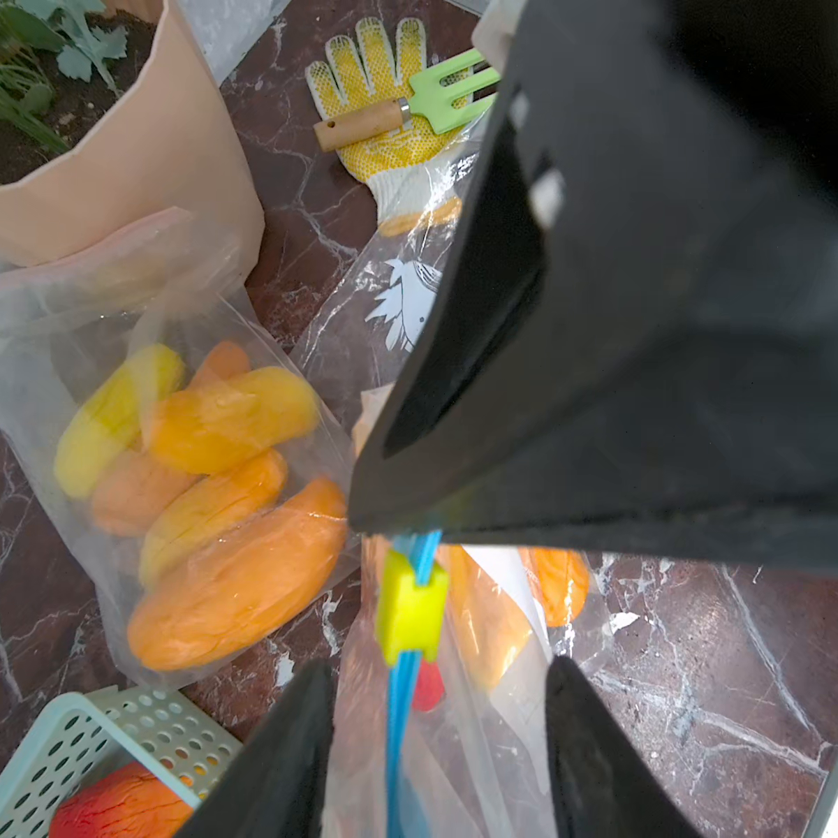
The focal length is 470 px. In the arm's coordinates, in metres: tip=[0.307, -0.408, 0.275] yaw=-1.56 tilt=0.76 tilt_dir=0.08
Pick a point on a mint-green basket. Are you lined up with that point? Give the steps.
Mint-green basket: pixel (153, 720)
Spot straight below the gripper: (465, 599)
Error right in the image ≈ -0.197 m
Error up in the image ≈ -0.064 m
Image right, in the arm's axes = (cos(yaw), sin(yaw)) = (cos(-1.56), sin(-1.56)) = (0.011, -1.000)
Image up, in the arm's axes = (-sin(yaw), cos(yaw)) = (1.000, 0.011)
Move = error right · image right + error up · image up = -0.197 · (0.011, -1.000) + (-0.064) · (1.000, 0.011) = (-0.066, 0.196) m
Target = tip + move = (0.307, -0.408) + (-0.066, 0.196) = (0.241, -0.212) m
Distance to move = √((-0.066)² + 0.196²) = 0.207 m
Lined up (within 0.02 m)? 0.207 ≥ 0.02, so no
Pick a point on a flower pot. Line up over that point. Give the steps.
Flower pot: pixel (158, 155)
Spot straight below the gripper: (465, 599)
Error right in the image ≈ -0.167 m
Error up in the image ≈ 0.236 m
Image right, in the arm's axes = (cos(yaw), sin(yaw)) = (cos(-1.56), sin(-1.56)) = (0.011, -1.000)
Image up, in the arm's axes = (-sin(yaw), cos(yaw)) = (1.000, 0.011)
Move = error right · image right + error up · image up = -0.167 · (0.011, -1.000) + 0.236 · (1.000, 0.011) = (0.234, 0.170) m
Target = tip + move = (0.307, -0.408) + (0.234, 0.170) = (0.541, -0.238) m
Distance to move = √(0.234² + 0.170²) = 0.289 m
Lined up before moving (within 0.02 m)? 0.289 ≥ 0.02, so no
